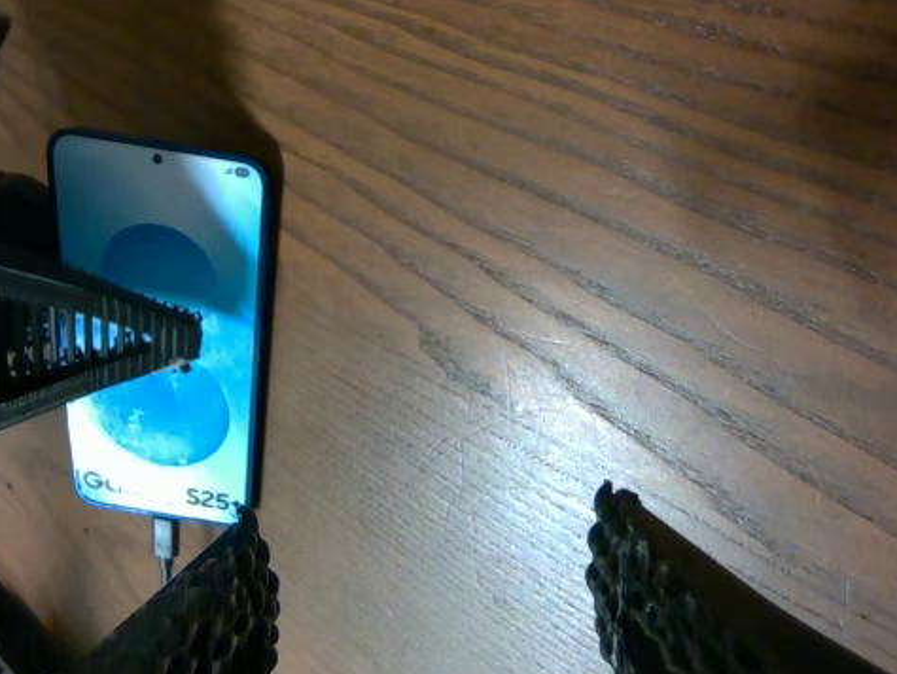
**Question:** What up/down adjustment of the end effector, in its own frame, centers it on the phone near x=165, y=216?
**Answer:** up 2.1cm

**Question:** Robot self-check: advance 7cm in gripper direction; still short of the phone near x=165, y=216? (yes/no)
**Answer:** yes

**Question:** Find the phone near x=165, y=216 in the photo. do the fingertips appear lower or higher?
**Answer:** lower

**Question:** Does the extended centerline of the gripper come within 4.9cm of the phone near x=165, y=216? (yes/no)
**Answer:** no

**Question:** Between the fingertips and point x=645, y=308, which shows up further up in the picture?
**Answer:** point x=645, y=308

